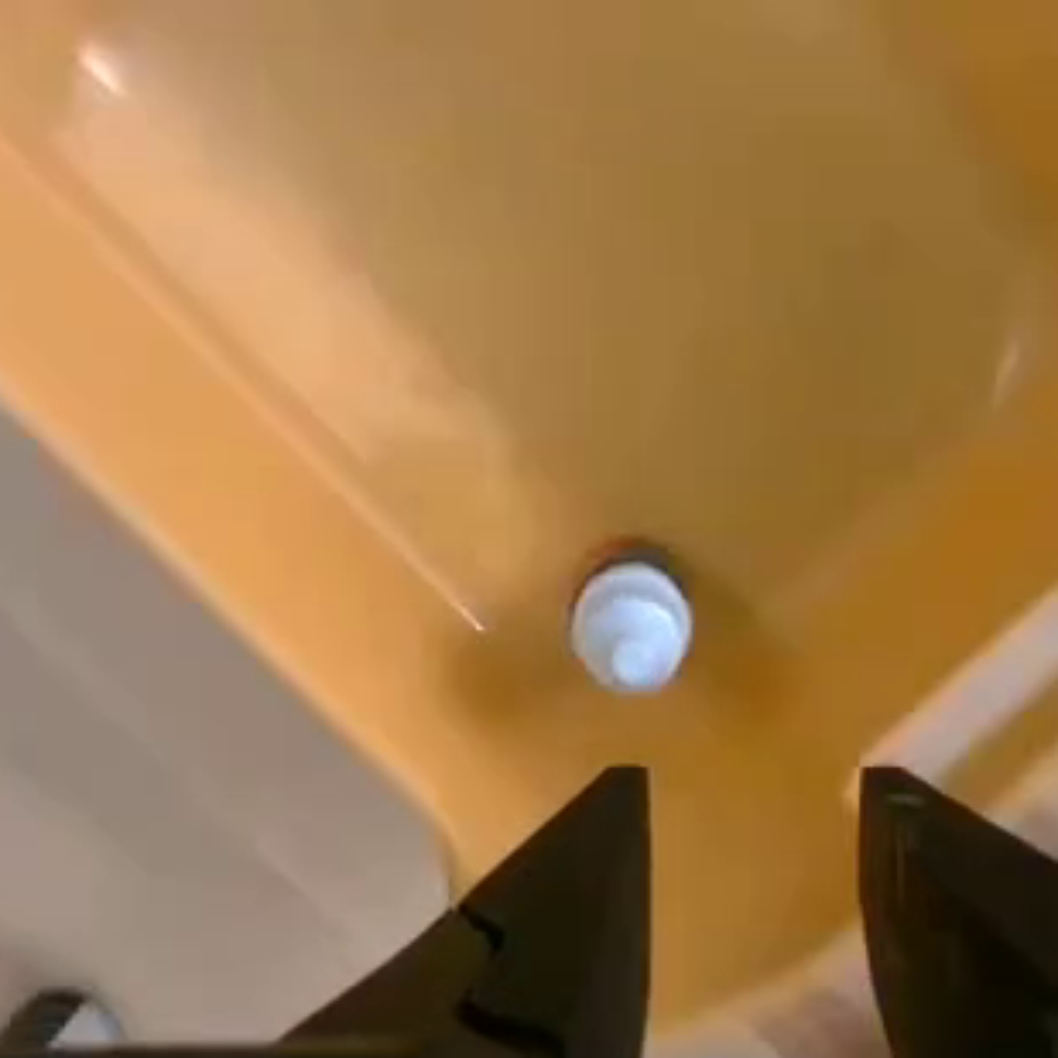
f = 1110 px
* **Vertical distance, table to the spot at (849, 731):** 1.7 centimetres
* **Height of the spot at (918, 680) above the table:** 1.8 centimetres
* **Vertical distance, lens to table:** 20.0 centimetres
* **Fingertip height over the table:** 9.6 centimetres
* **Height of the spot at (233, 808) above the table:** 0.0 centimetres
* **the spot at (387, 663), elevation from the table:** 1.7 centimetres
